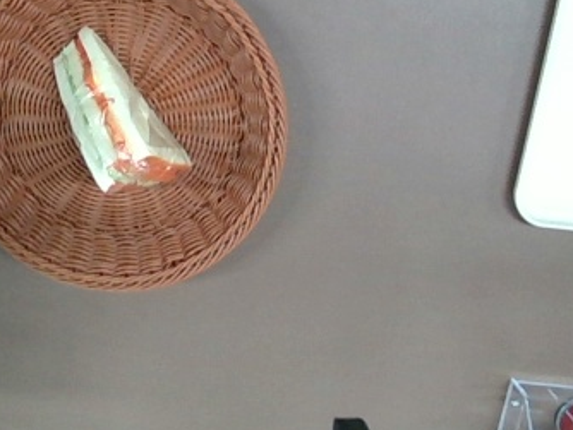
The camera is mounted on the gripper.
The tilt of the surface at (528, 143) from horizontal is 0 degrees.
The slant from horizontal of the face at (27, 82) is 4 degrees.
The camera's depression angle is 72 degrees.
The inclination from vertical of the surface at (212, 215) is 41 degrees.
